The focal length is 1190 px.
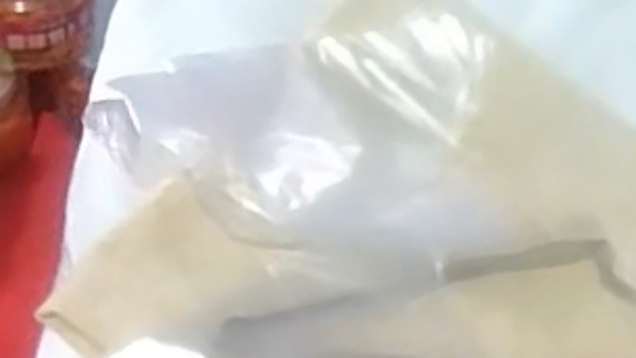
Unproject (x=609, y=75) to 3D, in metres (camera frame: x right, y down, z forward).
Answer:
(0.188, -0.067, 0.805)

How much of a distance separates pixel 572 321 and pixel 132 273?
0.254 metres

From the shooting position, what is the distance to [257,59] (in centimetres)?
72.5

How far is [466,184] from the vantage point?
71.4 centimetres

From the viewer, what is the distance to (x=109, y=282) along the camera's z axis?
62.6cm

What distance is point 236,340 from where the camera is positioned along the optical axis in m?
0.625

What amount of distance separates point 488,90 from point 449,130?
34mm

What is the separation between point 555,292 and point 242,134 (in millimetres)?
204

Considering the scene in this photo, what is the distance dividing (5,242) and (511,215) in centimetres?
45.1

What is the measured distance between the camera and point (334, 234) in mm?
661

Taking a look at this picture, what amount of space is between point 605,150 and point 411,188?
0.147 m

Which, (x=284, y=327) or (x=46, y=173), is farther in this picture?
(x=46, y=173)

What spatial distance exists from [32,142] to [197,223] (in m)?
0.399

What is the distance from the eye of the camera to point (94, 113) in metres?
0.680

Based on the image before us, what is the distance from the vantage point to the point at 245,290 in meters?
0.638

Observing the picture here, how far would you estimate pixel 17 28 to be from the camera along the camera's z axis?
88.3 cm

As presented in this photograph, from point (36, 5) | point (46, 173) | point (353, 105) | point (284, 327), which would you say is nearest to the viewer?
point (284, 327)

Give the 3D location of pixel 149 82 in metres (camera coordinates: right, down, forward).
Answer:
(-0.099, -0.057, 0.694)

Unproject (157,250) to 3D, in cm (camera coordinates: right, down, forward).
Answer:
(-8.8, 3.9, 64.5)

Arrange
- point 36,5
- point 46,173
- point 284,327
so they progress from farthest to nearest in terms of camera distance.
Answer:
point 46,173 > point 36,5 > point 284,327

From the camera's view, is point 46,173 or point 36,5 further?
point 46,173

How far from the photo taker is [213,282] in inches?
25.11

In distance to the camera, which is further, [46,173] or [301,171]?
[46,173]
